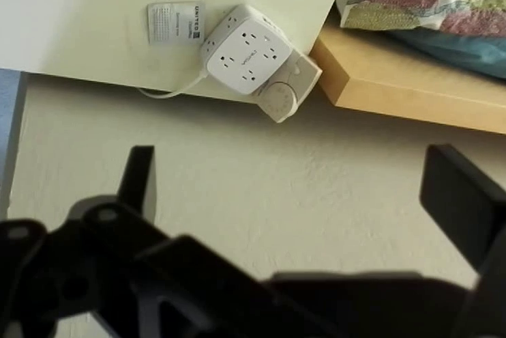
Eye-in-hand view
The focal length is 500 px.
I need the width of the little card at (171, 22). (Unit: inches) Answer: 3.1 in
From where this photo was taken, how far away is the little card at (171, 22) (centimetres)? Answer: 69.6 cm
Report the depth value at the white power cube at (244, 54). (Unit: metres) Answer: 0.714 m
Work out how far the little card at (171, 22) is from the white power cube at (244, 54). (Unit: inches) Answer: 4.5 in
